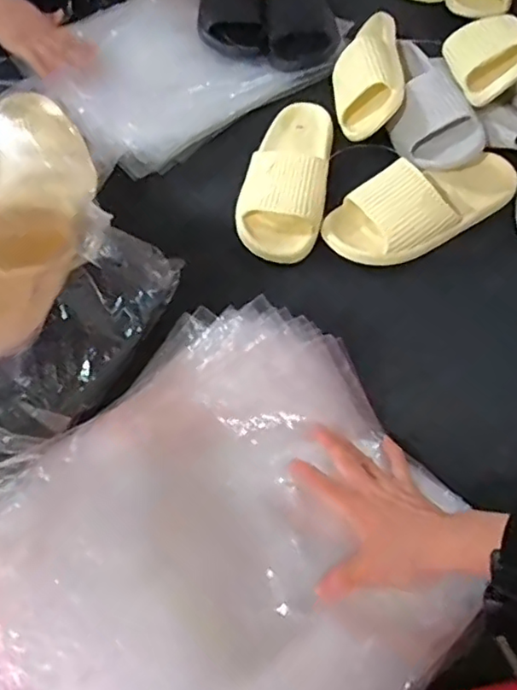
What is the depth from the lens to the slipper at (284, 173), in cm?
79.5
